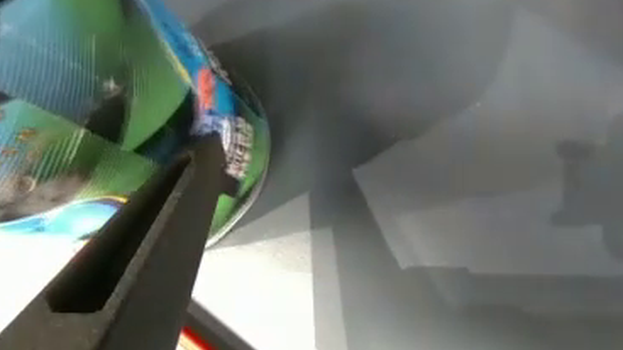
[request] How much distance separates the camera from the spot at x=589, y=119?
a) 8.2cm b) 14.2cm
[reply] b)
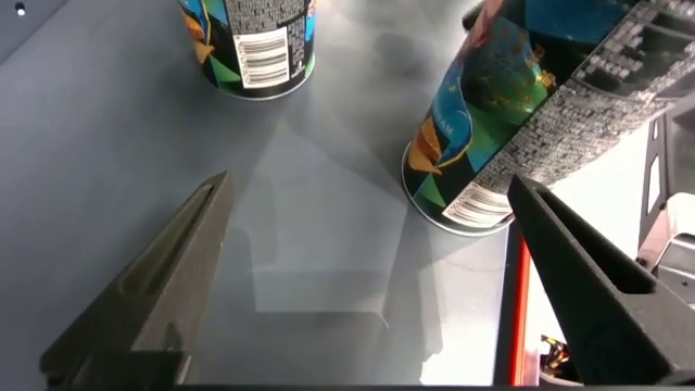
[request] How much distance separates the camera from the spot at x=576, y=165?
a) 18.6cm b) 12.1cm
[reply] b)
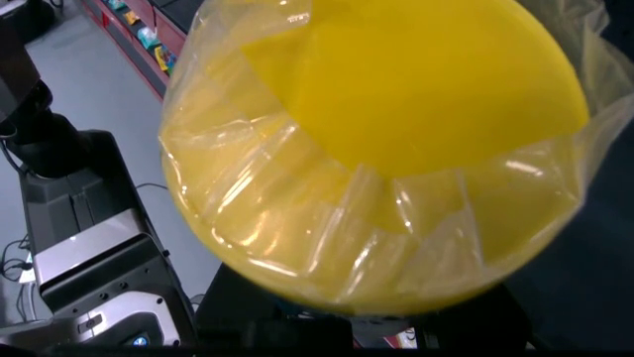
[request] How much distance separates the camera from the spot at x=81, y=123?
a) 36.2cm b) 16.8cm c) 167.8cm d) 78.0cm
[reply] c)
